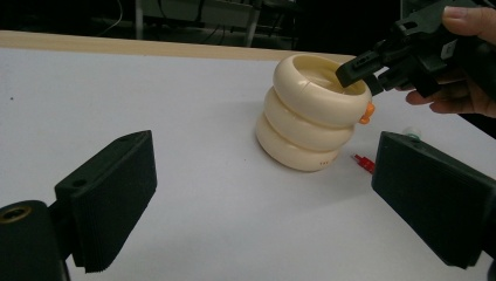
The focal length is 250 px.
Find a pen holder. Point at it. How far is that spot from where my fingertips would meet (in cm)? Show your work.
Where the fingertips would meet: at (270, 157), depth ≈ 11.4 cm
Pen holder: at (314, 109), depth ≈ 22.9 cm
Ahead = object depth - fingertip depth = 22.9 - 11.4 = 11.5 cm
Right of the fingertips ≈ 5.0 cm
Down from the fingertips ≈ -3.6 cm
Total distance = sqrt(ahead^2 + right^2 + down^2) = sqrt(11.5^2 + 5.0^2 + (-3.6)^2) = 13.0 cm
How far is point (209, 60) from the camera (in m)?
0.42
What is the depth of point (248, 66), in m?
0.45
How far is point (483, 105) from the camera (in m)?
0.24
